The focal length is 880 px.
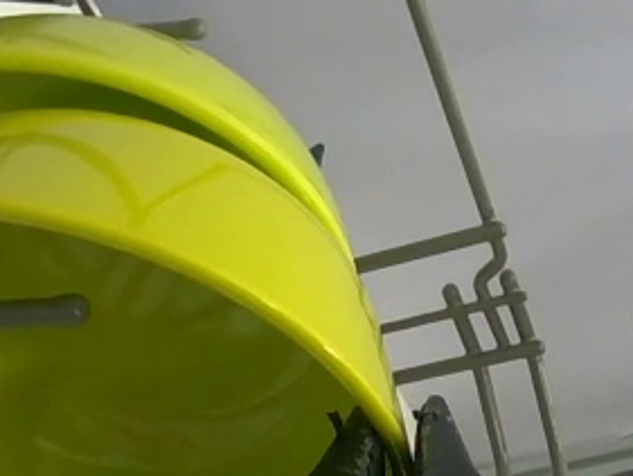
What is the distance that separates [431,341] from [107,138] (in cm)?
49.2

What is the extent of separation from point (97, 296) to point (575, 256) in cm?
41.7

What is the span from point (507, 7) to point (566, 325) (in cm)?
23.7

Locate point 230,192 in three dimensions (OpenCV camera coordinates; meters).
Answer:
(-0.012, -0.007, 0.136)

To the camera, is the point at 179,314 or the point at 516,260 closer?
the point at 179,314

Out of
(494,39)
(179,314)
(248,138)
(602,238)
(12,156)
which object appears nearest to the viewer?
(12,156)

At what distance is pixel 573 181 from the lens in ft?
1.673

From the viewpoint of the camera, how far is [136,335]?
18.8 cm

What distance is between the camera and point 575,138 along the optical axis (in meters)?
0.490

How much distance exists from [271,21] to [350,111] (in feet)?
0.211

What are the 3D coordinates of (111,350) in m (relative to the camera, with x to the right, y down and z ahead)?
(-0.042, 0.024, 0.190)

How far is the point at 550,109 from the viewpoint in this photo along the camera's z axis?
0.480 metres

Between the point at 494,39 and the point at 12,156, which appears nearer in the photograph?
the point at 12,156

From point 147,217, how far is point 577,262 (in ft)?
1.540

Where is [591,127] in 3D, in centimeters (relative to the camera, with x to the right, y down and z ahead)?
(15.5, -6.3, 48.5)

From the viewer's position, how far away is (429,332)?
1.965 feet

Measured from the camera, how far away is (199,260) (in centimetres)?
11.7

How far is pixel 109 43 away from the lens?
6.16 inches

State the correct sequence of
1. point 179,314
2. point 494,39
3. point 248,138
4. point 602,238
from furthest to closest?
point 602,238, point 494,39, point 179,314, point 248,138

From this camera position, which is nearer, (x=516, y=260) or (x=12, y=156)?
(x=12, y=156)

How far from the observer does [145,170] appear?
0.130m

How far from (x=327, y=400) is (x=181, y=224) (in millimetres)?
68

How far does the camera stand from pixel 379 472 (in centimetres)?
12.4
